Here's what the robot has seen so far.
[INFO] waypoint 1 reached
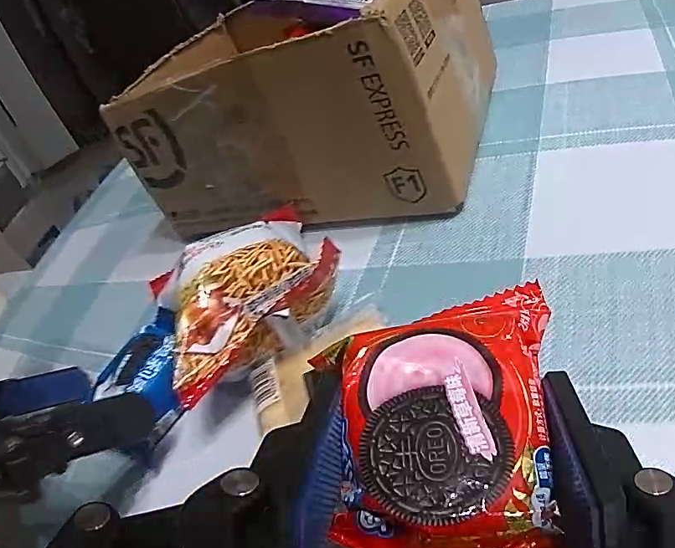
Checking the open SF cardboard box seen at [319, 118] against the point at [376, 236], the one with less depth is the open SF cardboard box seen at [319, 118].
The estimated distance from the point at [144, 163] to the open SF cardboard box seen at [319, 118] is 14.5 cm.
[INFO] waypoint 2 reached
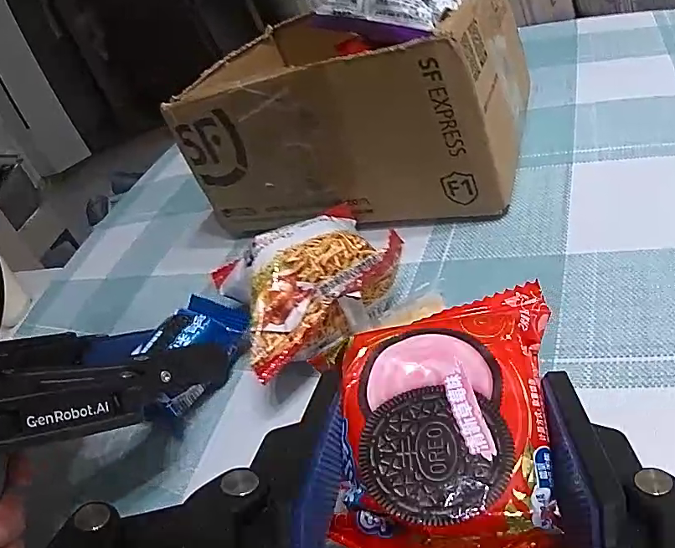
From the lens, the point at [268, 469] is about 8.6 cm away.
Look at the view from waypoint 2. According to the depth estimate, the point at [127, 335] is 25.7 cm from the camera.
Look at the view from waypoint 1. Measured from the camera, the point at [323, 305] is 22.8 cm away.
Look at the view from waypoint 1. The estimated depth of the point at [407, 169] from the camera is 24.0 cm.
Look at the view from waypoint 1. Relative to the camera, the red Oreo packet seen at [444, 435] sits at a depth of 9.3 cm.
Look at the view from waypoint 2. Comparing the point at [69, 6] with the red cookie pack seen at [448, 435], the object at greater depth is the point at [69, 6].
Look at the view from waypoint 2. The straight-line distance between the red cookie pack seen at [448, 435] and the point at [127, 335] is 21.1 cm.
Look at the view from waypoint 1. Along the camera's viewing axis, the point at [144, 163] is 31.8 cm out.
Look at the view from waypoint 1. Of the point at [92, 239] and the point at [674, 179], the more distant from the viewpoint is the point at [92, 239].
